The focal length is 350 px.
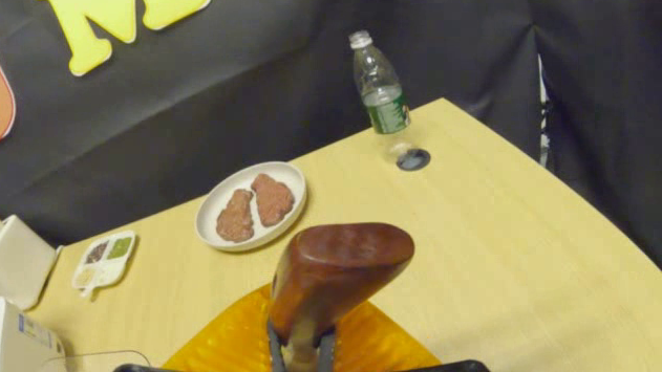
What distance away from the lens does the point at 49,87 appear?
0.540 metres

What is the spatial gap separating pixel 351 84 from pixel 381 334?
662 millimetres

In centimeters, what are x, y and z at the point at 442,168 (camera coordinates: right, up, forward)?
(16.1, 2.6, 47.4)

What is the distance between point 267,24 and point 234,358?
65.9cm

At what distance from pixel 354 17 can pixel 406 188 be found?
1.381 feet

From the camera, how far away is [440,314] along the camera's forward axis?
30.3 centimetres

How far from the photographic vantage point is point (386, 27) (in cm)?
64.0

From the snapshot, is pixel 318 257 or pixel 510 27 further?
pixel 510 27

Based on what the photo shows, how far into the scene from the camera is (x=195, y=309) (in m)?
0.411

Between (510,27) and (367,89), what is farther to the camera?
(510,27)

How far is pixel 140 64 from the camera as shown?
0.583 m

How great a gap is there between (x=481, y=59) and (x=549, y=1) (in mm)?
270

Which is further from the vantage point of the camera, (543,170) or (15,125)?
(15,125)

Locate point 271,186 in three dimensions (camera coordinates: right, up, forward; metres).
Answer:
(-0.099, -0.001, 0.564)

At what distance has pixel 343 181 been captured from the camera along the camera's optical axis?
0.532 meters

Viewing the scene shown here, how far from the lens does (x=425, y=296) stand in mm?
328

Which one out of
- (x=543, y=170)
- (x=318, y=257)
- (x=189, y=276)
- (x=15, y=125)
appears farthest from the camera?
(x=15, y=125)

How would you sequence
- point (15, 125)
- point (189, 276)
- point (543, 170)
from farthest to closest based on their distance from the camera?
point (15, 125) > point (189, 276) > point (543, 170)

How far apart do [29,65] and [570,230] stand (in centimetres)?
103.4

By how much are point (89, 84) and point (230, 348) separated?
0.748m

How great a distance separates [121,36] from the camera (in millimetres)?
545

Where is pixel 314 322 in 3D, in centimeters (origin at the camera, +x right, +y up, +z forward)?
(-0.4, -4.5, 9.1)

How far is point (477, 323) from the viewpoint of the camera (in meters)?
0.280
